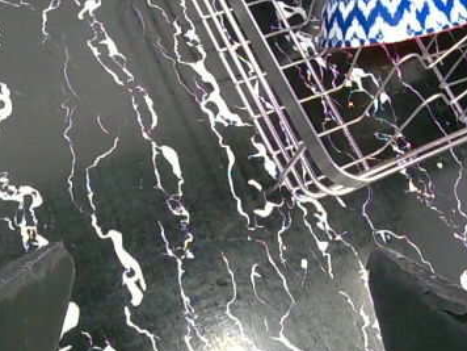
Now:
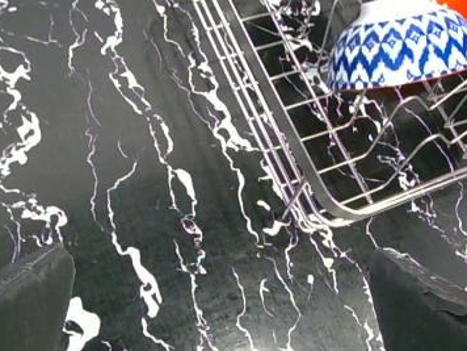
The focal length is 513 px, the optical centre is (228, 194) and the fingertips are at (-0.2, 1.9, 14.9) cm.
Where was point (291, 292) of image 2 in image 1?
[284, 277]
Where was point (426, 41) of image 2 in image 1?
out of view
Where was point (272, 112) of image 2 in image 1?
[264, 73]
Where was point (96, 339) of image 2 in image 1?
[75, 330]
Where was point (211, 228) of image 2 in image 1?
[199, 209]
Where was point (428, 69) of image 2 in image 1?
[429, 23]
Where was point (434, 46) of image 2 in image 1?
out of view
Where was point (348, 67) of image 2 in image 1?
[342, 24]
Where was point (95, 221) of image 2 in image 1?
[72, 202]
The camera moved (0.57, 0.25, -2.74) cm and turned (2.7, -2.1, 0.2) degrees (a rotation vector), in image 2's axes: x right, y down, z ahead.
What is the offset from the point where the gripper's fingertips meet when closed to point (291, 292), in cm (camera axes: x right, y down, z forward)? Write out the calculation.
Match in image 1: (284, 277)
Lens distortion: small
With the camera's turn undone = (284, 277) rotated by (-2.7, 2.1, -0.2) degrees = (304, 302)
Shift in x = 304 - 291 = 13 px
Pixels from centre = 304 - 228 = 76 px
Depth = (focal length * move right - pixels from centre * move ahead) / shift = (513 * 0.57 - 76 * (-2.74)) / 13 = (292.41 - (-208.24)) / 13 = 500.65 / 13 = 38.5 cm
Right of the camera = (x - centre x) * depth / focal length = (291 - 228) * 38.5 / 513 = 4.7 cm
Down from the camera = (y - centre y) * depth / focal length = (292 - 194) * 38.5 / 513 = 7.4 cm
From the fingertips = (right, down, depth) - fingertips = (4.7, 7.4, 38.5) - (-0.2, 1.9, 14.9) = (4.9, 5.5, 23.6) cm
Would closing now pinch that exact spot? no
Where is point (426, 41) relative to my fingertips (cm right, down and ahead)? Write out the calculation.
Match in image 1: out of view, so can't triangulate
Estimated depth: about 34.5 cm
Right of the camera = (x - centre x) * depth / focal length = (426 - 228) * 34.5 / 513 = 13.3 cm
Down from the camera = (y - centre y) * depth / focal length = (41 - 194) * 34.5 / 513 = -10.3 cm
From the fingertips = (right, down, depth) - fingertips = (13.3, -10.3, 34.5) - (-0.2, 1.9, 14.9) = (13.5, -12.2, 19.6) cm
Would closing now pinch that exact spot? no
